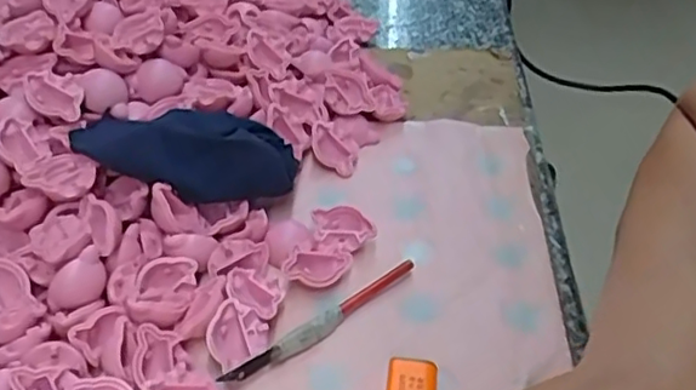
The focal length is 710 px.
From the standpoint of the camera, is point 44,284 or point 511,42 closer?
point 44,284

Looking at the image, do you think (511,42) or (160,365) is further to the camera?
(511,42)

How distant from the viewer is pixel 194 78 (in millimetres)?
441

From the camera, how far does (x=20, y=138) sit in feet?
1.238

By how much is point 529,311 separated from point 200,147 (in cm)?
19.0

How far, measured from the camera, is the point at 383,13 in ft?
1.967

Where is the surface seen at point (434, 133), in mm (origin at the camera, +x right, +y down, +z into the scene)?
(57, -40, 471)

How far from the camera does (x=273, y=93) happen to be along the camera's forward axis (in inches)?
17.46

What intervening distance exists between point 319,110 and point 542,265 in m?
0.166

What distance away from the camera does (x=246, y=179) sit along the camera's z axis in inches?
15.29

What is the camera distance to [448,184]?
43.9 cm

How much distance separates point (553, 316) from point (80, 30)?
1.026ft

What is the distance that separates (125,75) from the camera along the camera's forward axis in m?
0.419

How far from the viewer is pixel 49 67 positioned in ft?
1.372

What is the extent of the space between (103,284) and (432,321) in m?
0.165

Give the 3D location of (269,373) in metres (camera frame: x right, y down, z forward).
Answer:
(-0.037, 0.085, 0.337)

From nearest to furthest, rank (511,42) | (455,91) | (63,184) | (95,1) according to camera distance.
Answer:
(63,184) < (95,1) < (455,91) < (511,42)

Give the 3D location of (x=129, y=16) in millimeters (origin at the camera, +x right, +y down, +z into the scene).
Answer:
(-131, -107, 427)

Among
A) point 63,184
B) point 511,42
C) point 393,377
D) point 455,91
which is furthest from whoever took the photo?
point 511,42

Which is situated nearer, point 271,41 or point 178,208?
point 178,208

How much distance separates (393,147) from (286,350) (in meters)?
0.170

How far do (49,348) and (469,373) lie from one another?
195mm

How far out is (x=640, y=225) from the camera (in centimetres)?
34.9
